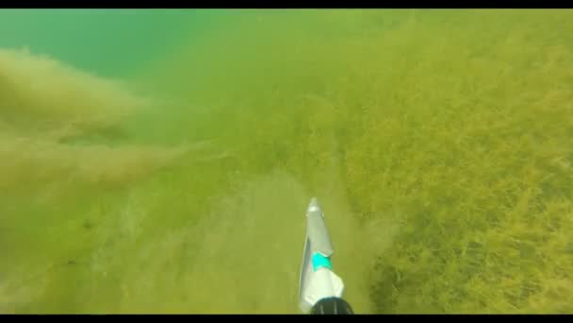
### Determine whether the black rubber grip located at column 332, row 307 or the spot at column 48, row 225 is closer to the camera.
the black rubber grip located at column 332, row 307

### depth of the spot at column 23, row 164
571 mm

### Check whether the distance from the camera to the spot at column 427, row 245 is below 800 mm.
yes

### How far apart, point to point, are the black rubber grip located at column 332, row 307 and the spot at column 446, row 270?
188 mm

### Tell me if the spot at column 446, row 270 is nearer to the camera than 240 mm.
no

### Say how far the spot at column 23, row 164 is from the spot at column 427, row 245.
592 mm

